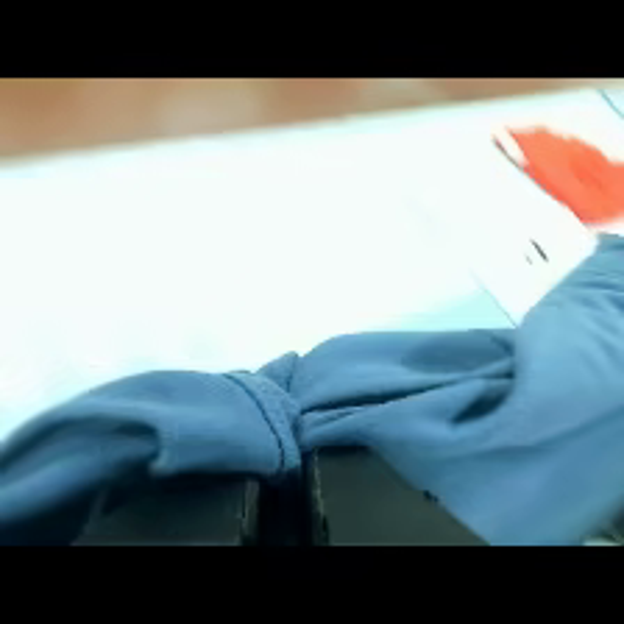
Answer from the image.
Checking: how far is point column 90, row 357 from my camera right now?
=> ~678 millimetres.
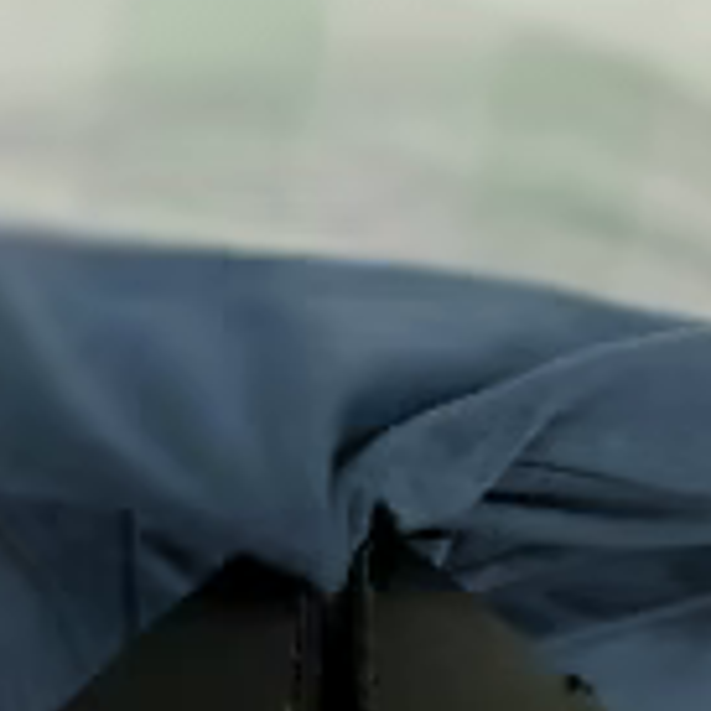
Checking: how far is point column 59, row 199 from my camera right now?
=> ~229 millimetres.
